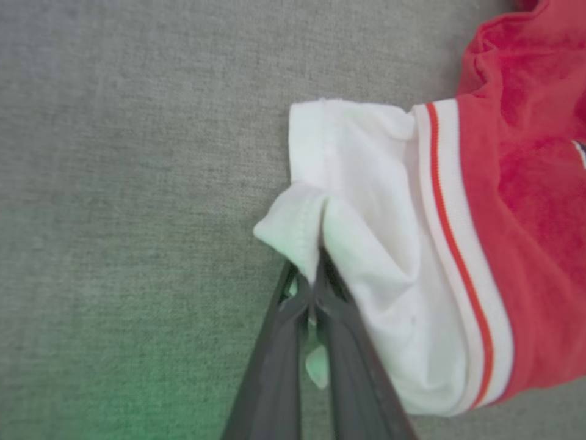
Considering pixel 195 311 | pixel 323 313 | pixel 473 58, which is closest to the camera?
pixel 323 313

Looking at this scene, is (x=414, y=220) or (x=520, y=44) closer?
(x=414, y=220)

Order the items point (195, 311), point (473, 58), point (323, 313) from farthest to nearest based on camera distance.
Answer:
1. point (473, 58)
2. point (195, 311)
3. point (323, 313)

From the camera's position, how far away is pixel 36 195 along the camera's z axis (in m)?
0.091

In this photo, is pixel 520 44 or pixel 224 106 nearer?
pixel 224 106

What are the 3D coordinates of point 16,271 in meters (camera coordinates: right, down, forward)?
(-0.078, 0.014, 0.086)

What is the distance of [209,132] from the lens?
10.7 cm

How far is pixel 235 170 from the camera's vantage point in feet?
0.348

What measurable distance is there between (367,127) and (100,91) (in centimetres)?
9.0

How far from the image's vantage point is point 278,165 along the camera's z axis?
11.0 centimetres

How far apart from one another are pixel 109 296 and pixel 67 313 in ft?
0.038

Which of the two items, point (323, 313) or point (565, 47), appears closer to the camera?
point (323, 313)

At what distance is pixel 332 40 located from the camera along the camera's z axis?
0.130 meters

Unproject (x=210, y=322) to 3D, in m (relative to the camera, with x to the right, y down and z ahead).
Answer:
(-0.026, 0.032, 0.095)

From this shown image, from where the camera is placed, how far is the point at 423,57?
0.458ft

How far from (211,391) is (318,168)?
0.258 ft

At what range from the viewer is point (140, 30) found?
11.1cm

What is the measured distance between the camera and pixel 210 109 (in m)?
0.109

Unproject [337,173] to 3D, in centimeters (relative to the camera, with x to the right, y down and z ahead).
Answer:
(1.5, -1.6, 10.1)

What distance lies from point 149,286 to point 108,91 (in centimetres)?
6.6

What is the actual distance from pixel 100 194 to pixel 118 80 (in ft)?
0.132

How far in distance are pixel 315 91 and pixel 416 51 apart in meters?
0.061

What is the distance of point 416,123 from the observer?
109 millimetres
